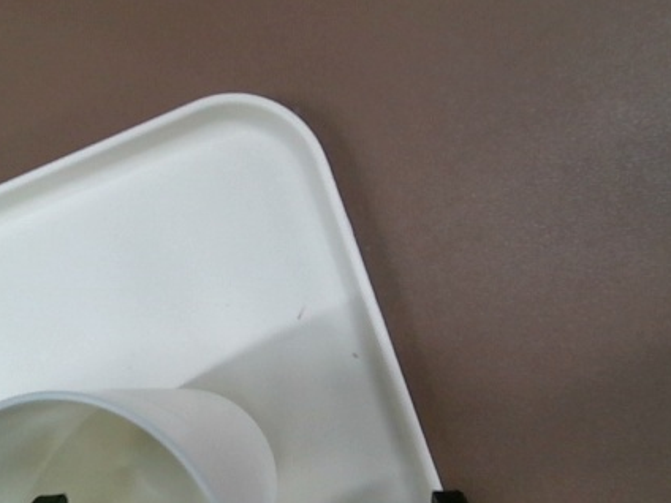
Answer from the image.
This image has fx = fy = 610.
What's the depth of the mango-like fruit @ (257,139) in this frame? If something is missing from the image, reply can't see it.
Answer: can't see it
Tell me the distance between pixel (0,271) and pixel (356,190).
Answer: ~0.132 metres.
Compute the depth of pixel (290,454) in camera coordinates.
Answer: ~0.196 metres.
